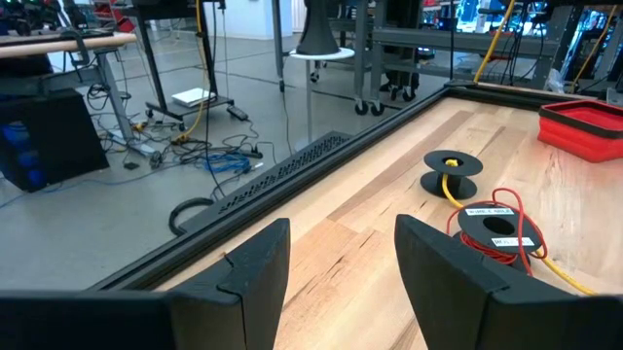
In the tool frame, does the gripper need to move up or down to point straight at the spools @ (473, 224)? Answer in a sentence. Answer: In the end effector's frame, the vertical direction toward the spools @ (473, 224) is down.
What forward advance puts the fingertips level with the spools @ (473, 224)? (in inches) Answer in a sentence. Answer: The along-axis distance from the fingertips to the spools @ (473, 224) works out to 6.1 inches.
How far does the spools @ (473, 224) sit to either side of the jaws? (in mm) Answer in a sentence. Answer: Measured left/right from the fingertips, the spools @ (473, 224) sits 133 millimetres to the right.
